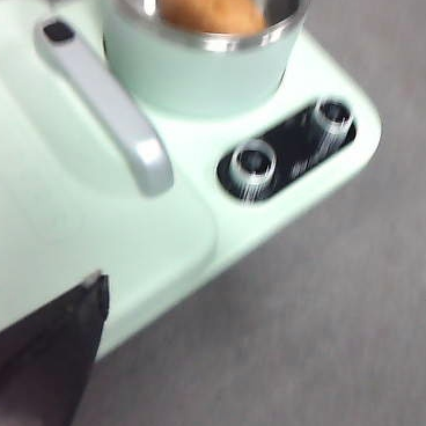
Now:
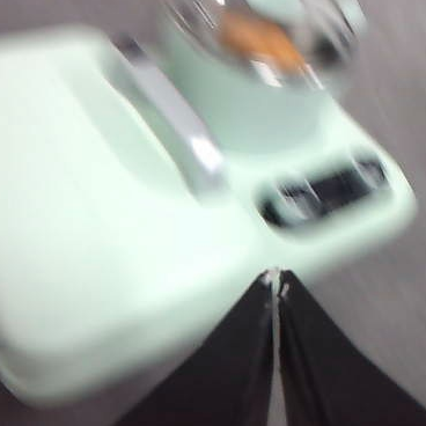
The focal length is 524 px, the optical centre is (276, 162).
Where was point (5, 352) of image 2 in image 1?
out of view
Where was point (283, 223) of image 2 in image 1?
[243, 198]
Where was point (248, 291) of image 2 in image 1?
on the gripper
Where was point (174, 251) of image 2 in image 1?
[129, 260]
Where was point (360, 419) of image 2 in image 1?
on the gripper
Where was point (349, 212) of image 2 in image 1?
[312, 173]
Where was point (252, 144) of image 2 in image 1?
[206, 110]
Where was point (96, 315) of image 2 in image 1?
hidden
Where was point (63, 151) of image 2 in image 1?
out of view
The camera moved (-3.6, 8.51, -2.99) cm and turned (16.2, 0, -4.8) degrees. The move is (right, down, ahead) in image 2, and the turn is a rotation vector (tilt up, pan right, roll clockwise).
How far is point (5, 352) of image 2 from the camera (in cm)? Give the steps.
Match in image 1: out of view, so can't triangulate
Estimated depth ~ 27.7 cm
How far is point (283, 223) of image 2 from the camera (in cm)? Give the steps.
Match in image 1: (243, 198)
Lens distortion: small
Corrected for the turn = (243, 198) rotated by (-16.2, 0, 4.8) degrees = (231, 351)
Shift in y = 351 - 223 = 128 px
Pixels from centre = 351 - 162 = 189 px
Depth = (focal length * move down - pixels from centre * move ahead) / shift = (524 * 8.51 - 189 * (-2.99)) / 128 = (4459.24 - (-565.11)) / 128 = 5024.35 / 128 = 39.3 cm
